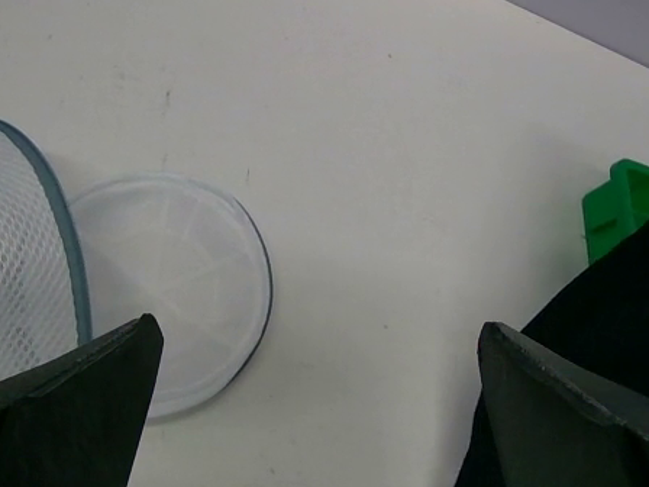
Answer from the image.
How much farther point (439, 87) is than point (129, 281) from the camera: eighteen centimetres.
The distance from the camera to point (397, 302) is forty-seven centimetres.
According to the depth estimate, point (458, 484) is forty-two centimetres from the camera.
